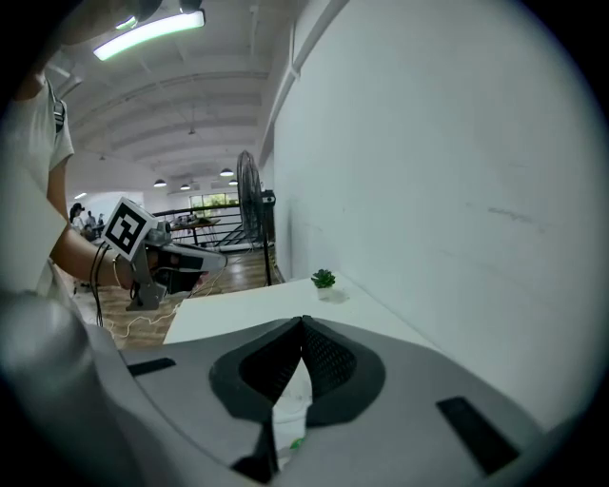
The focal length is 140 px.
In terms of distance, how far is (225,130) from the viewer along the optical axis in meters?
2.899

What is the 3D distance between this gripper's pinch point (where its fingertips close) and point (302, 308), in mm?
297

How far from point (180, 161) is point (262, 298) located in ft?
16.159

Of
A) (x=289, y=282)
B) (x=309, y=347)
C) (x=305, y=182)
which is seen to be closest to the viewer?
(x=309, y=347)

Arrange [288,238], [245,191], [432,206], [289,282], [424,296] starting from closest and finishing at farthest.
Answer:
[432,206]
[424,296]
[289,282]
[245,191]
[288,238]

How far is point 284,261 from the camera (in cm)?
156.5

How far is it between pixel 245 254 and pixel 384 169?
9.174 ft

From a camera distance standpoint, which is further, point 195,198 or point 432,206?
point 195,198

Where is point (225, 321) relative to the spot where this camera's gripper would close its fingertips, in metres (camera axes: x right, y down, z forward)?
(-0.193, 0.138, 0.208)

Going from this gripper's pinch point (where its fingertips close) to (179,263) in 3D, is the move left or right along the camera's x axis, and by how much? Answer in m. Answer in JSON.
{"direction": "left", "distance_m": 0.170}

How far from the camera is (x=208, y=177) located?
3.504 meters

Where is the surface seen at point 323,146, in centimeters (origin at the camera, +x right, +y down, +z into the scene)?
(9.0, -47.0, 59.8)

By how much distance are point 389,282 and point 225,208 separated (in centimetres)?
310.9

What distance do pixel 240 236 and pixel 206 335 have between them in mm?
2956

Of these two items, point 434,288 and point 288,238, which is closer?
point 434,288

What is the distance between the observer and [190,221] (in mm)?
1936

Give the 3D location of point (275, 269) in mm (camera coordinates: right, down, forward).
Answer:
(-438, 357, 2175)

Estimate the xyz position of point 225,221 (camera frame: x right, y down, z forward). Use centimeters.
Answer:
(-164.8, -53.1, 277.0)

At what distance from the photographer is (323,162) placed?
2.029ft

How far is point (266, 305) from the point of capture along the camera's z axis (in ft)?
1.269

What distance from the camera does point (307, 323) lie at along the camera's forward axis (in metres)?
0.094

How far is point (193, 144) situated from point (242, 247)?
325.5cm

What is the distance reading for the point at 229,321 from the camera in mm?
316

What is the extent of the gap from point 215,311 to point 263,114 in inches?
160.93

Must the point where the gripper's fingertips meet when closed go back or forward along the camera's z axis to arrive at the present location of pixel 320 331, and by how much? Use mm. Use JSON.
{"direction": "back", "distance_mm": 23}

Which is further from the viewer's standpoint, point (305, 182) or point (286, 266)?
point (286, 266)

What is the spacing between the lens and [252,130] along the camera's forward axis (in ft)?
10.470
